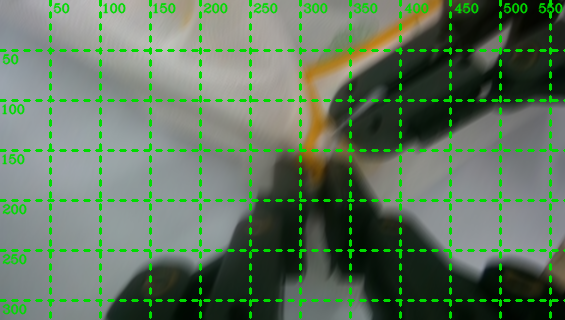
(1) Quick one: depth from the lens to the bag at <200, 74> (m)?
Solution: 0.089 metres
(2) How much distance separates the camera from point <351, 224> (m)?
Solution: 0.075 metres
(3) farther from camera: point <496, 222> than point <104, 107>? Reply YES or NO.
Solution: YES
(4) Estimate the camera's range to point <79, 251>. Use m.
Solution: 0.109 metres
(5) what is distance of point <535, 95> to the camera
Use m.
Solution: 0.075 metres
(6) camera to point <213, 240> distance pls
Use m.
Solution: 0.124 metres
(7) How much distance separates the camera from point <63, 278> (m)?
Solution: 0.107 metres
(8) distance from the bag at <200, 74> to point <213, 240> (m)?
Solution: 0.070 metres
